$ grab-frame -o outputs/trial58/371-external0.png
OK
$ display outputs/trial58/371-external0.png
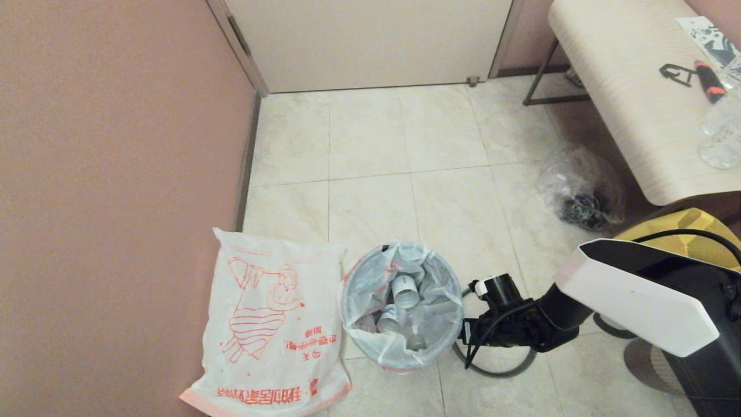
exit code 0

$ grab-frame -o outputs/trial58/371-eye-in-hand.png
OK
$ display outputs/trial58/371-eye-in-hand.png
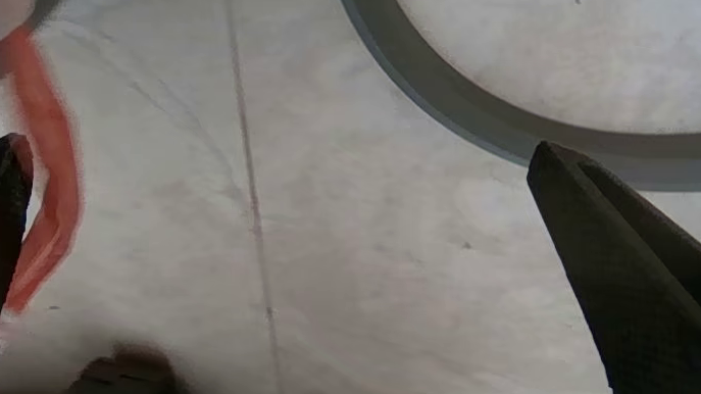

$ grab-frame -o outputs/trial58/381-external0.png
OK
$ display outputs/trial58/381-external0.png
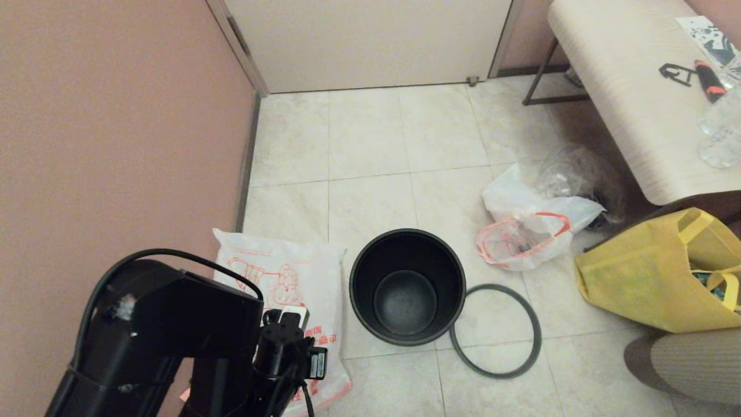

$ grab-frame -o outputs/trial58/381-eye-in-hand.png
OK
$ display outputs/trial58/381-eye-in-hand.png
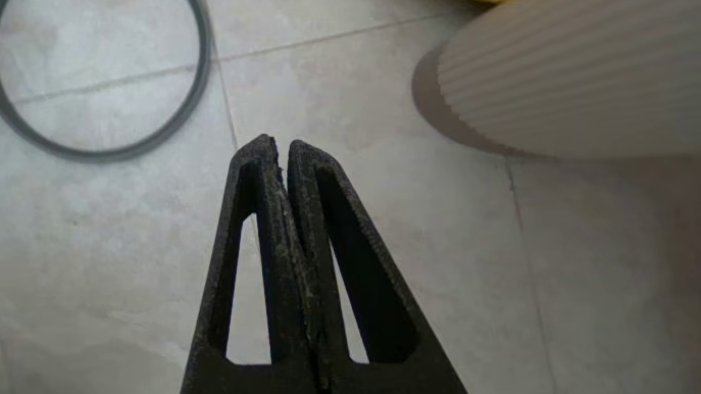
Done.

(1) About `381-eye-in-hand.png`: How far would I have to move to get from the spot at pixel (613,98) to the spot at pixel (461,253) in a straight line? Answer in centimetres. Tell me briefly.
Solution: approx 33.9 centimeters
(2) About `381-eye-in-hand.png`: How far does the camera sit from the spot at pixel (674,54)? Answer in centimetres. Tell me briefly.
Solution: 41.0 centimeters, roughly.
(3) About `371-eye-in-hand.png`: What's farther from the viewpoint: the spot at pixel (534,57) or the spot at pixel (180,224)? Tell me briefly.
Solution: The spot at pixel (180,224), by depth.
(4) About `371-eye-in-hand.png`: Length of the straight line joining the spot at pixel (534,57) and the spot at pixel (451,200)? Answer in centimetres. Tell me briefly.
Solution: Close to 8.3 centimeters.
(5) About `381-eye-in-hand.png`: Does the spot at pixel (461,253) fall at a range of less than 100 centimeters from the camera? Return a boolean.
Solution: true
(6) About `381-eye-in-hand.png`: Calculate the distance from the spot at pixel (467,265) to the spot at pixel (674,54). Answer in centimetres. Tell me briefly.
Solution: Somewhere around 41.6 centimeters.
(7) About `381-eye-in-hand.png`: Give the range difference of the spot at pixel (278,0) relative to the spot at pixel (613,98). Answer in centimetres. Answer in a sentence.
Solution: It's 25.7 centimeters farther away.
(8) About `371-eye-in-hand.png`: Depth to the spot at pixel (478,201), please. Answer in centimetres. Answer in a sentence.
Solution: It's 32.9 centimeters away.
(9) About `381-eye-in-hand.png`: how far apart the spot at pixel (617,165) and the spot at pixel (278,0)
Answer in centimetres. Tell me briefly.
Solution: Roughly 43.9 centimeters in a straight line.
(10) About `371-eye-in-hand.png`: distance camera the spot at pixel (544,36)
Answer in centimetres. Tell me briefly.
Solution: Somewhere near 26.9 centimeters.
